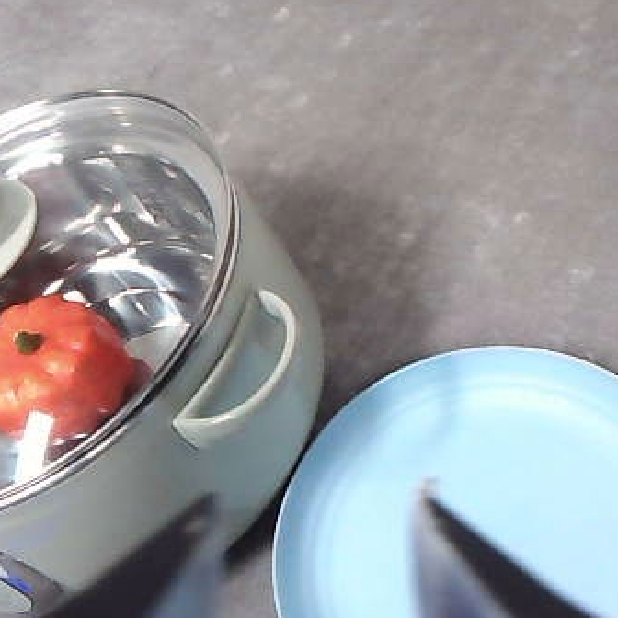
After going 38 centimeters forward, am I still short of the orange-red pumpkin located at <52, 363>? No
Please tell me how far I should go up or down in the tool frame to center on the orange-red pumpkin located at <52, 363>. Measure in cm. Down by 7.8 centimeters
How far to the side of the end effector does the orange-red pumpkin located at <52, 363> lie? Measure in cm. Left by 12.9 centimeters
